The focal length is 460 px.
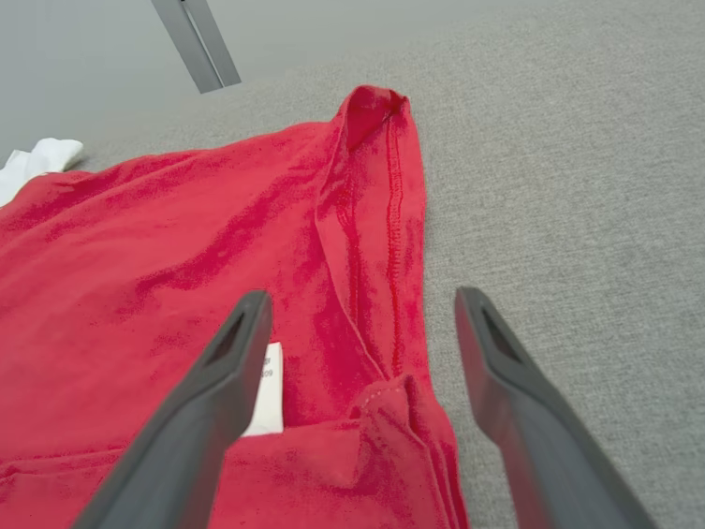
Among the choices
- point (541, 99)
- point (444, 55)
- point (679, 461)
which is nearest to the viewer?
point (679, 461)

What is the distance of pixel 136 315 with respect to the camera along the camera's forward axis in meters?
0.219

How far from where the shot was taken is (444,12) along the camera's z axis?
67.9cm

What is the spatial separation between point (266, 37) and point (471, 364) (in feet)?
2.368

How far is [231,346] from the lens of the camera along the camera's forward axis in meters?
0.090

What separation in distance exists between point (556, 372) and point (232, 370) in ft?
0.393

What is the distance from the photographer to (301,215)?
0.774 feet

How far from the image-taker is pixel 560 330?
16.8 centimetres

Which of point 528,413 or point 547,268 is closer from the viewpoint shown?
point 528,413

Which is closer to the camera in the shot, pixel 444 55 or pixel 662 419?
pixel 662 419

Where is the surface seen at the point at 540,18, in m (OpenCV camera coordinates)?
(0.144, -0.188, 0.353)

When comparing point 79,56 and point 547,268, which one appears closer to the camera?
point 547,268

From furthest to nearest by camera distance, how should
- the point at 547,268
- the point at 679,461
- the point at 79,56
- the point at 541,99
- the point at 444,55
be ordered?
the point at 79,56 > the point at 444,55 > the point at 541,99 > the point at 547,268 > the point at 679,461

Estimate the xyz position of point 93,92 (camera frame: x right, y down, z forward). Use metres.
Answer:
(-0.424, -0.283, 0.744)

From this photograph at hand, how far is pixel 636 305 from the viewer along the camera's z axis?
167 mm

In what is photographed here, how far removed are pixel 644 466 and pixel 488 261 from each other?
0.090 m

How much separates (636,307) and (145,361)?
0.198 m

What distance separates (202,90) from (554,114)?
2.122ft

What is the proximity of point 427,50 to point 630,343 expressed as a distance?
0.916 ft

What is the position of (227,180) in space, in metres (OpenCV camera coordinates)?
(-0.074, -0.050, 0.274)

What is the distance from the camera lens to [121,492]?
61 millimetres

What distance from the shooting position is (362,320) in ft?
0.605

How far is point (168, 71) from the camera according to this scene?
2.386 feet
